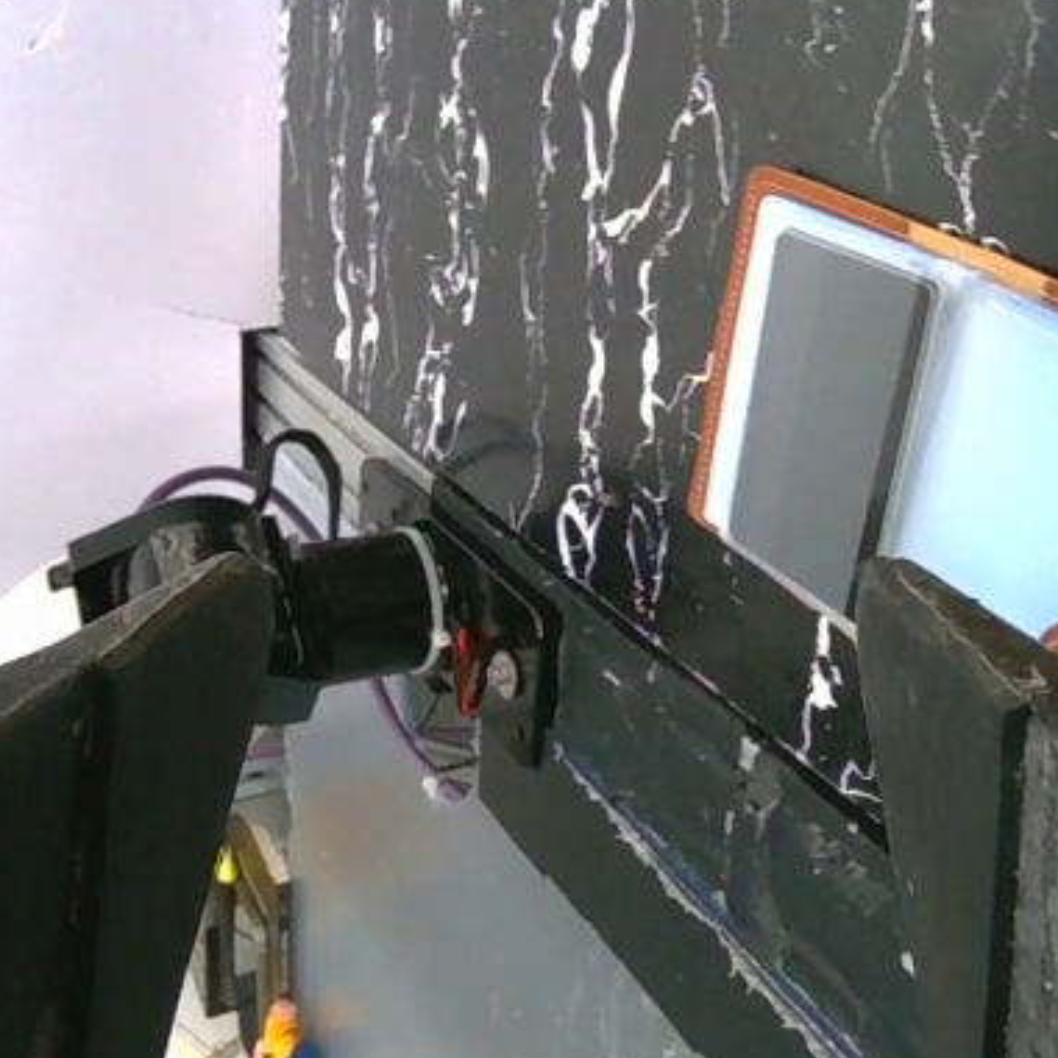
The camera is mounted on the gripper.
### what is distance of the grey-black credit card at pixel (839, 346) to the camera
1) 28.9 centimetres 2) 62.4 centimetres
1

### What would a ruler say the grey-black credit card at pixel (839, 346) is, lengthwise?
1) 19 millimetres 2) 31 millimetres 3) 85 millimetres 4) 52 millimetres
3

